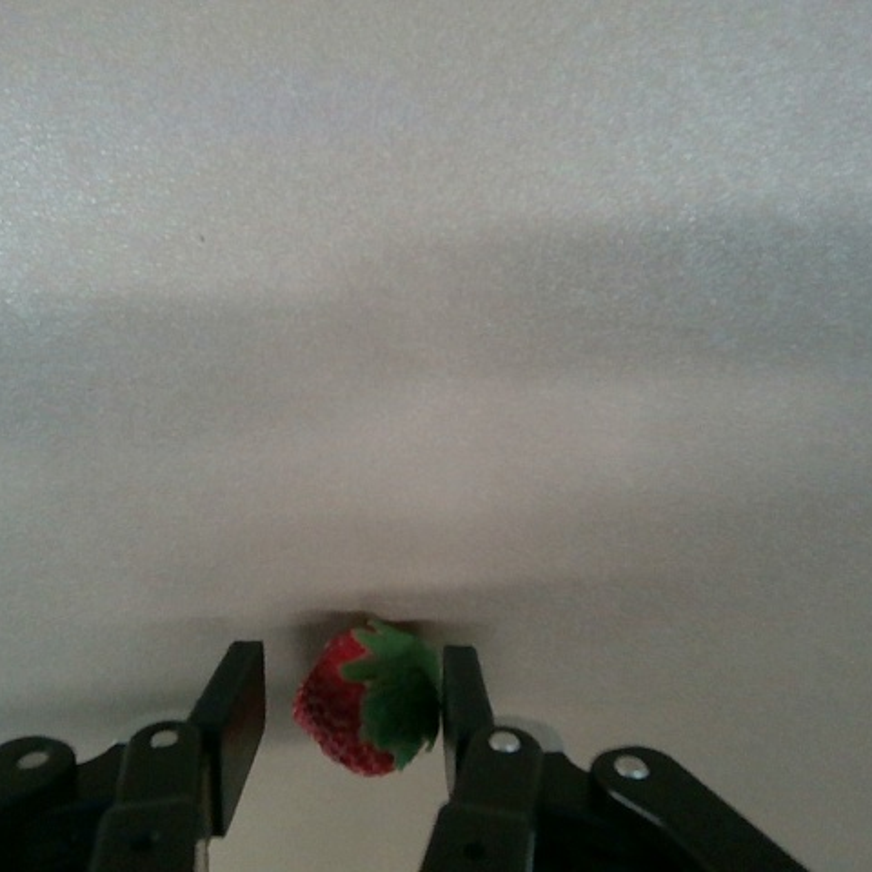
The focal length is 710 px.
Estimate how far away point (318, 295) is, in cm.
14.8
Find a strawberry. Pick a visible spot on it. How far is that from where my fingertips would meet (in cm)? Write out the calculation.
Where the fingertips would meet: at (350, 710), depth ≈ 16.4 cm
Strawberry: at (366, 703), depth ≈ 14.8 cm
Ahead = object depth - fingertip depth = 14.8 - 16.4 = -1.6 cm
Right of the fingertips ≈ 0.4 cm
Down from the fingertips ≈ -0.8 cm
Distance = √(ahead² + right² + down²) = √((-1.6)² + 0.4² + (-0.8)²) = 1.8 cm
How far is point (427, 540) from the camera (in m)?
0.162
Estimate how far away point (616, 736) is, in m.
0.174
